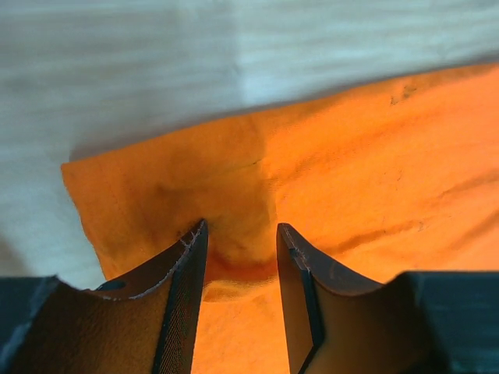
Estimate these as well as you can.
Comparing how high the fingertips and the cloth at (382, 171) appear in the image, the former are lower.
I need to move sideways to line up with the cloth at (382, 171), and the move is 0.079 meters right.
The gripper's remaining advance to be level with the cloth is 0.037 meters.
